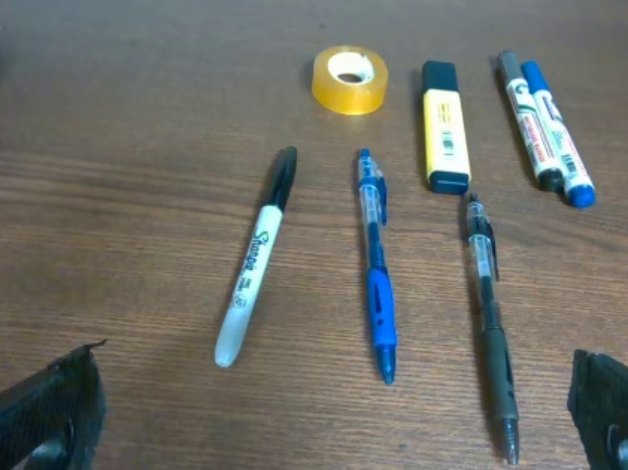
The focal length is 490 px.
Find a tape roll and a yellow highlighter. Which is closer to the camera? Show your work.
Tape roll: at (351, 73), depth ~ 35.3 cm
Yellow highlighter: at (446, 151), depth ~ 29.9 cm
Compare the depths: 29.9 < 35.3
Closer to the camera: yellow highlighter
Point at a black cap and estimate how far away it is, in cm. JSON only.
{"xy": [284, 169], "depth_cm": 28.3}
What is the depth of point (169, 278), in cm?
24.1
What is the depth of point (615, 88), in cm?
39.1
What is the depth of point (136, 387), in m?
0.206
